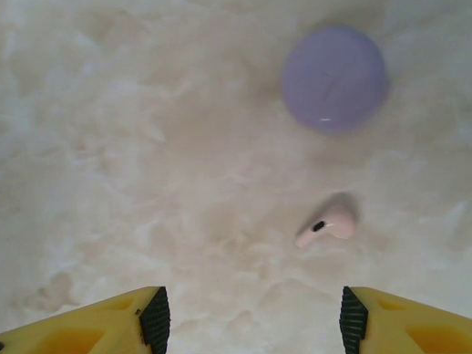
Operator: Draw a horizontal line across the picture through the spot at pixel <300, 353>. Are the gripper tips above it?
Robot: yep
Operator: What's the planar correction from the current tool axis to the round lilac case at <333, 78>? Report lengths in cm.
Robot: 3.5cm to the right, 3.9cm up
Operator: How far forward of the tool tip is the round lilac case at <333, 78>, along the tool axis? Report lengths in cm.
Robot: about 9.3cm
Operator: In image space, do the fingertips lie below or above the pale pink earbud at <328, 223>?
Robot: below
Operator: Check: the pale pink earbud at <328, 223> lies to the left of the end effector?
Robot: nope
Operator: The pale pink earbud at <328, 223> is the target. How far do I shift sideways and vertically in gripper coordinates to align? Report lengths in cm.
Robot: 3.7cm to the right, 3.0cm down
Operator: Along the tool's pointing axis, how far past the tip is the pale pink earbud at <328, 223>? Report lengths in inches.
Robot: about 3.2in
